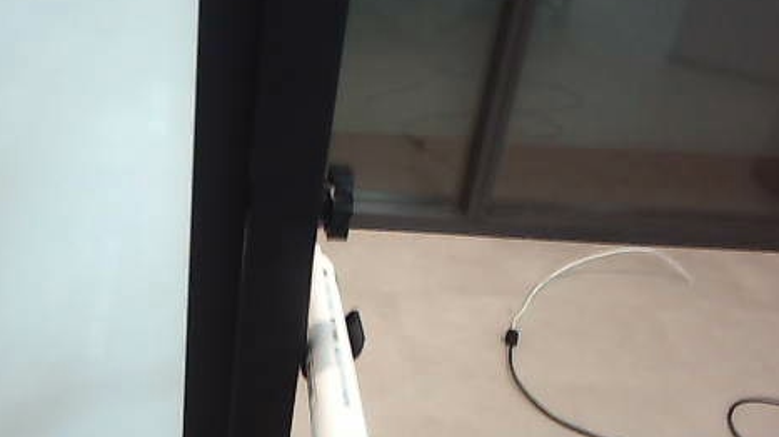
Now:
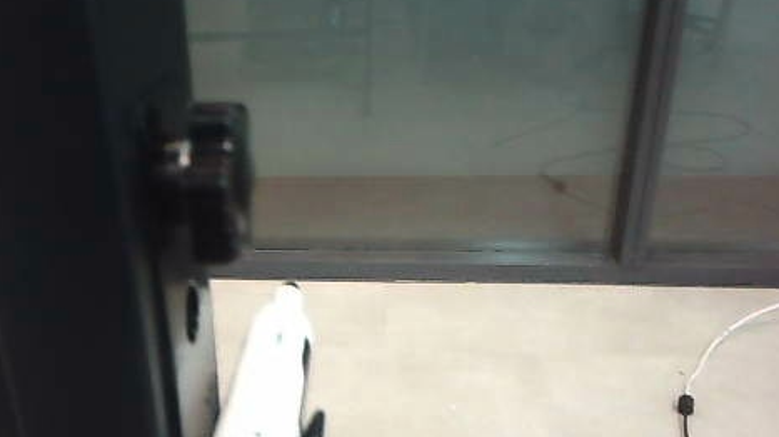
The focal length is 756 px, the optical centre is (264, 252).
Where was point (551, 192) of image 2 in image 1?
[411, 149]
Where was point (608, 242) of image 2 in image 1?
[457, 197]
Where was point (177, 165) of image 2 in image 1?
[329, 197]
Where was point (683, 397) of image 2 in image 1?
[509, 332]
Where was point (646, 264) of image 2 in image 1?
[488, 215]
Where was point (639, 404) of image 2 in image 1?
[475, 335]
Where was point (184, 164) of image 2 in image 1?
[332, 196]
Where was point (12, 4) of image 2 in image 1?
[292, 137]
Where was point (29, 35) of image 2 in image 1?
[295, 149]
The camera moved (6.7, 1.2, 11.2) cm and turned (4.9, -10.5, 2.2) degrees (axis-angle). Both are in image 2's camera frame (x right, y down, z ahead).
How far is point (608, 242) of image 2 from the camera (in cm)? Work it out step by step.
Same point in image 1: (457, 197)
Lens distortion: small
Without the rotation = (457, 197) rotated by (-4.9, 10.5, -2.2) degrees = (612, 250)
Parallax in y = 250 - 242 = 8 px, too small to triangulate
Estimated depth ~ 181.7 cm
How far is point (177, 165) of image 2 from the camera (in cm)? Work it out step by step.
Same point in image 1: (329, 197)
Lens distortion: small
Without the rotation = (329, 197) rotated by (-4.9, 10.5, -2.2) degrees = (471, 256)
Parallax in x = 471 - 177 = 294 px
Pixels from centre = 471 - 264 = 207 px
Depth = (focal length * move right - pixels from centre * move ahead) / parallax = (756 * 6.7 - 207 * 11.2) / 294 = (5065.2 - 2318.4) / 294 = 2746.8 / 294 = 9.3 cm
